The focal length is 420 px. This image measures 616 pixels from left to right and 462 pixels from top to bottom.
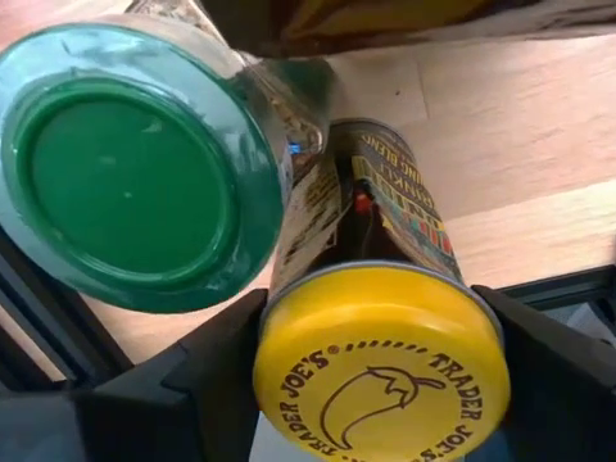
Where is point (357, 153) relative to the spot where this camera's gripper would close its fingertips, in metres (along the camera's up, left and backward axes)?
(0.043, 0.000, -0.012)

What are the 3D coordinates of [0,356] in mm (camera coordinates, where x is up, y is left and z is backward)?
(-64, 157, -217)

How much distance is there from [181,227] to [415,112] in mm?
119

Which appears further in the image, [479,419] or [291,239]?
[291,239]

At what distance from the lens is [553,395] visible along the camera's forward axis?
65 mm

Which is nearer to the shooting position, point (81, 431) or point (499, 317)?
point (81, 431)

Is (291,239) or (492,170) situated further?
(492,170)

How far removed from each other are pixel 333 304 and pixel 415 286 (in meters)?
0.014

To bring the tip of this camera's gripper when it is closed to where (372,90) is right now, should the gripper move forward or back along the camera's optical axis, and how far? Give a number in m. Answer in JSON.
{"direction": "forward", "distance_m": 0.046}

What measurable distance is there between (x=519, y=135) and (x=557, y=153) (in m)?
0.018

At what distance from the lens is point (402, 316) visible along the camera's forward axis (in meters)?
0.064

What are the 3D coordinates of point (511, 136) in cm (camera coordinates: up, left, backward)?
(3.7, -8.0, -15.9)

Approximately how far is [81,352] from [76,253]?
17.0 cm

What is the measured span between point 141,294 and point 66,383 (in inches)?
7.79

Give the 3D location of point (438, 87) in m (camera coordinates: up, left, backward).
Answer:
(0.053, -0.048, -0.152)

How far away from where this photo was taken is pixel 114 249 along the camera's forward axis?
0.069 m

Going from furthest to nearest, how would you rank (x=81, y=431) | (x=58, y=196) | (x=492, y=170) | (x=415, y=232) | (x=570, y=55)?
(x=492, y=170), (x=570, y=55), (x=415, y=232), (x=58, y=196), (x=81, y=431)

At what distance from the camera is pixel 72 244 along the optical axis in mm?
70

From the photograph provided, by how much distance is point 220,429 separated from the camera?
70mm

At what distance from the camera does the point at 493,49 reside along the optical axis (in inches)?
5.69

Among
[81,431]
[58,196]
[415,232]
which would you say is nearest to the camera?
[81,431]

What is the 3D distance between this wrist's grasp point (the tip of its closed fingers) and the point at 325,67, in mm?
85

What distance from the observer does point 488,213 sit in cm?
17.6

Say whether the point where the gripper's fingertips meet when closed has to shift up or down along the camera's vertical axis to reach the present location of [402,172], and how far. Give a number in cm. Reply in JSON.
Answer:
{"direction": "up", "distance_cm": 3.8}

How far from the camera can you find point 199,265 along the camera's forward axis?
0.068 meters

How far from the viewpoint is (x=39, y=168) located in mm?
63
